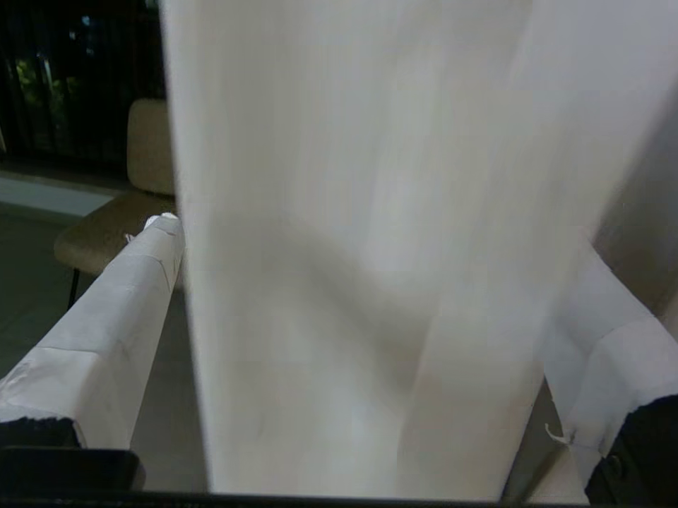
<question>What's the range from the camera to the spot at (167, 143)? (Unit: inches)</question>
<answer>71.0 inches, roughly.</answer>
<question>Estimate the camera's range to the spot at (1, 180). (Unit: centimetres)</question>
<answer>Depth: 207.6 centimetres.</answer>
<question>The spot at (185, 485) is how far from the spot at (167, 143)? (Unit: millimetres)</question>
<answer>Straight line: 1266 millimetres.</answer>
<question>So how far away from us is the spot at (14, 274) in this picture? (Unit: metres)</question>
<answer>Approximately 1.842 metres.</answer>
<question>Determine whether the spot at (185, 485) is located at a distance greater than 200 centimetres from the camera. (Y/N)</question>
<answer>N</answer>
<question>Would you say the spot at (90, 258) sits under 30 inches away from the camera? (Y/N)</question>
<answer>N</answer>
